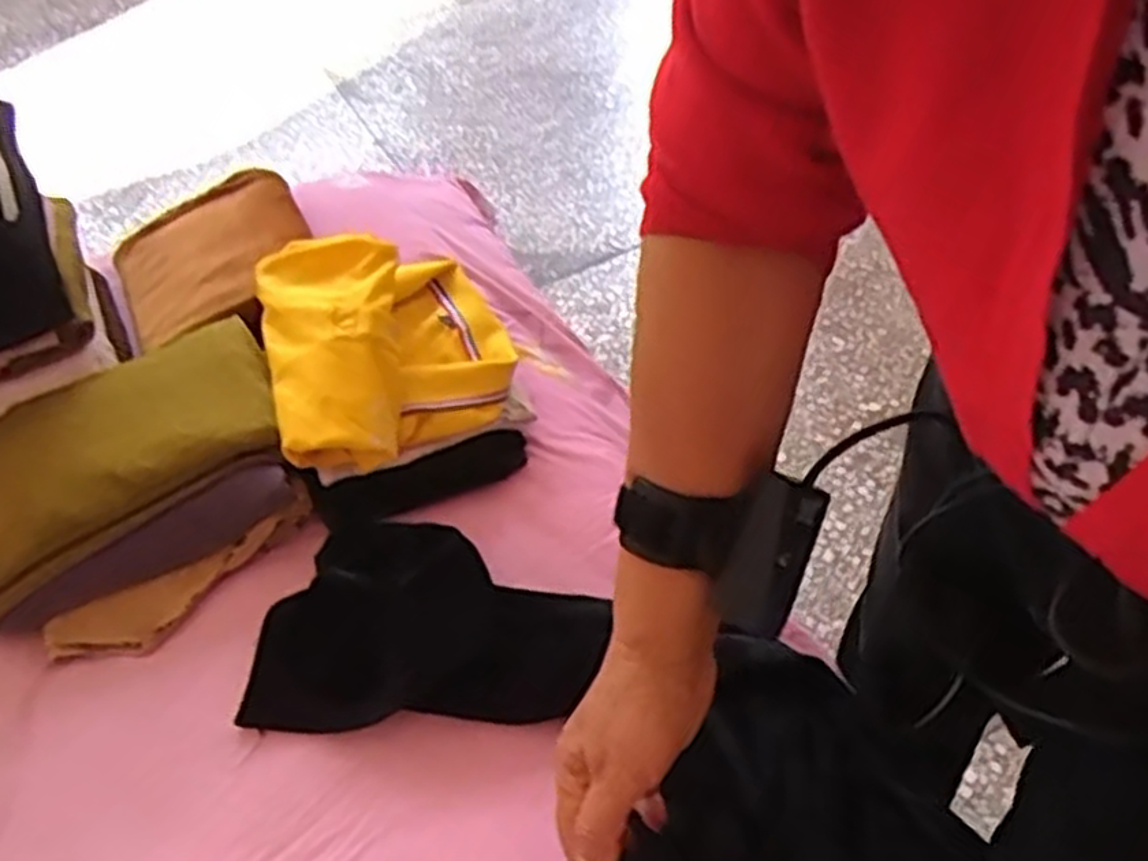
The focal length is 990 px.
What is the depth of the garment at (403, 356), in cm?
80.7
